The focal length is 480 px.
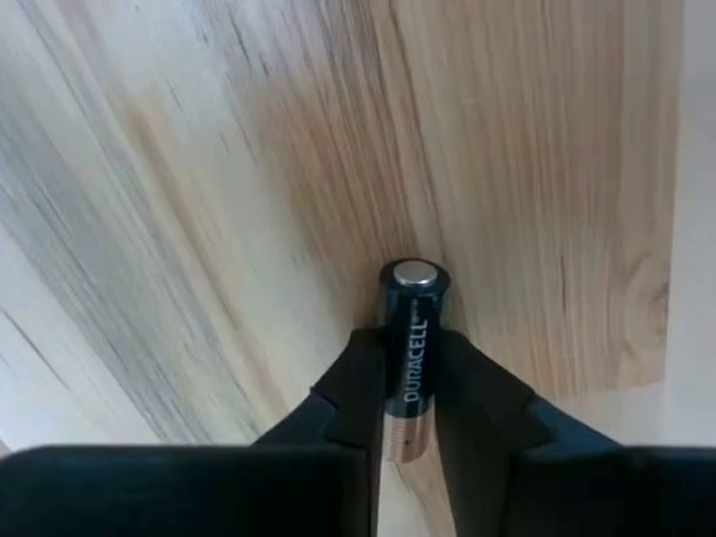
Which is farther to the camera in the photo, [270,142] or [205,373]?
[205,373]

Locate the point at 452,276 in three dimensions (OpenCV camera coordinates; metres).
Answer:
(0.020, 0.002, 0.102)

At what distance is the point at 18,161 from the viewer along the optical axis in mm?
91

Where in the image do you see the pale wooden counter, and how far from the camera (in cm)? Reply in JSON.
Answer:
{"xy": [154, 194], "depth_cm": 9.4}

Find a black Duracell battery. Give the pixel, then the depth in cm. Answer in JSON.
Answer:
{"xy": [410, 343], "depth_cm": 9.4}

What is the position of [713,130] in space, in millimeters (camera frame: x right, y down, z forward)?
(63, -25, 84)

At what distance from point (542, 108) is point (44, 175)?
0.304 feet

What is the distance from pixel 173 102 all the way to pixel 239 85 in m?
0.012

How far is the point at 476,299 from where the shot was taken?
0.105 metres

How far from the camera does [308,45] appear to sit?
3.13 inches

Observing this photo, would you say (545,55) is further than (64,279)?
No

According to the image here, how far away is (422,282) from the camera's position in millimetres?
91

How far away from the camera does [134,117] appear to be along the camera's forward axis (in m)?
0.086

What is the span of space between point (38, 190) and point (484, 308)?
9.3cm

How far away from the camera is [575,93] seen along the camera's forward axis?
0.269 ft

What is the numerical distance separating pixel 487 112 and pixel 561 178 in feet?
0.064

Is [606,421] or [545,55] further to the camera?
[606,421]

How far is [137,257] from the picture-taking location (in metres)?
0.101

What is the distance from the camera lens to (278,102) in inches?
3.32
